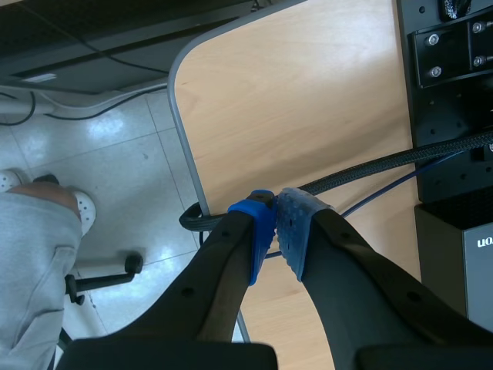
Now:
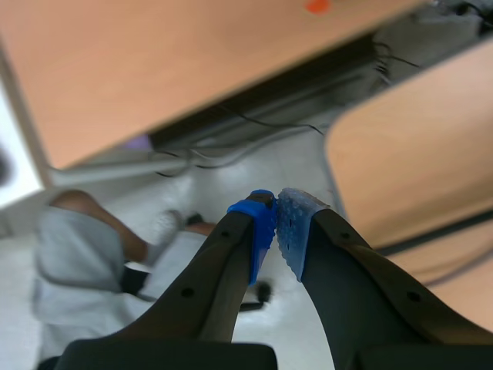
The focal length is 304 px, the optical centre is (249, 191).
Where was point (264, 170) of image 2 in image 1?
[135, 127]
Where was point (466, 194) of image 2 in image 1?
[322, 156]
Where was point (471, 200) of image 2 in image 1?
[326, 163]
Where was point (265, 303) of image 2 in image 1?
[136, 274]
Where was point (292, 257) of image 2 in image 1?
on the gripper
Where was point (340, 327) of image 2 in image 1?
on the gripper
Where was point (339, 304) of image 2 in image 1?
on the gripper
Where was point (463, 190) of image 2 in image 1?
[319, 152]
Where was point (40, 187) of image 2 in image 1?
out of view
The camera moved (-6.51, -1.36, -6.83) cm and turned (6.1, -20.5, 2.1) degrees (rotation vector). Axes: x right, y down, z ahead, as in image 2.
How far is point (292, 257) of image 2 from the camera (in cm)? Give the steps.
In image 1: it moves with the camera, so can't triangulate
Depth by eye ≈ 12.0 cm
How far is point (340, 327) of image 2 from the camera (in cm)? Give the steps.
In image 1: it moves with the camera, so can't triangulate
Depth by eye ≈ 8.5 cm
